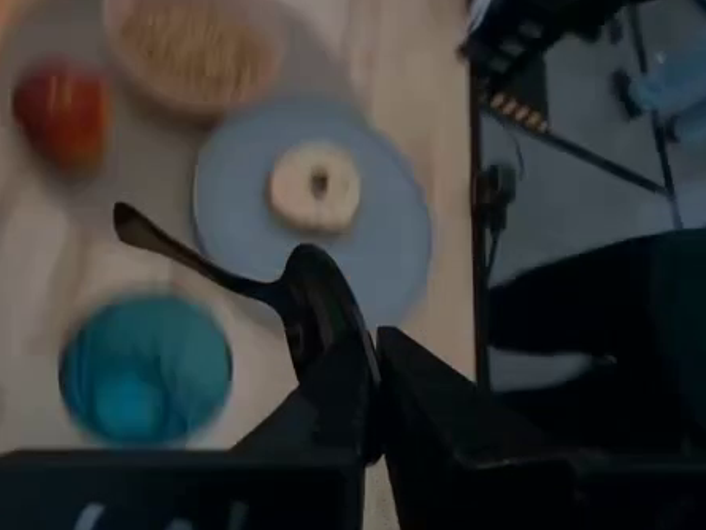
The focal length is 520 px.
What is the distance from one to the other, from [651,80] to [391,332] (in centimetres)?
279.9

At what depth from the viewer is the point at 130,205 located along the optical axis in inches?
17.98

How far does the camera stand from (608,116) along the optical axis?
2.46m

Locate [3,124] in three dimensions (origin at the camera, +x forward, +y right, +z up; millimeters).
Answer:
(431, -305, 123)

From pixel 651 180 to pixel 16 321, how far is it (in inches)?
104.91

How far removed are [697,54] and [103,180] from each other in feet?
8.61

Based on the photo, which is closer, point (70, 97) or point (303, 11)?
point (70, 97)

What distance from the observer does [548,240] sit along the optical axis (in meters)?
1.98

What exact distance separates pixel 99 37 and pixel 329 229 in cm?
30.2

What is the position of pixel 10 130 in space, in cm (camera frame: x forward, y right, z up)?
(43.2, -30.0, 11.7)

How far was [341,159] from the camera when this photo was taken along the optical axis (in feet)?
1.85

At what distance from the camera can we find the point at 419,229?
1.942ft

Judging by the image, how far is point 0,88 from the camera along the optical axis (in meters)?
0.44

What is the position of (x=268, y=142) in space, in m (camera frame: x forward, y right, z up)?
(0.539, -0.089, 0.130)

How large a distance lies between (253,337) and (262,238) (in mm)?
97

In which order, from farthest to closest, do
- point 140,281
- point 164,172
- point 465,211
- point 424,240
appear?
point 465,211 > point 424,240 > point 164,172 > point 140,281

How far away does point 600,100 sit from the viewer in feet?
8.11

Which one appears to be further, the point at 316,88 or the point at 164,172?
the point at 316,88

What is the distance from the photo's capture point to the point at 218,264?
1.514 feet

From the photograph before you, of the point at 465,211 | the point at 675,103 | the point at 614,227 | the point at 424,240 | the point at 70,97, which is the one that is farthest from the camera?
the point at 675,103

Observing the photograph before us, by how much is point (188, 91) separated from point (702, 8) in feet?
13.09

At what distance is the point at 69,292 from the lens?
410 millimetres

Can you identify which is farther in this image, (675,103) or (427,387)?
(675,103)
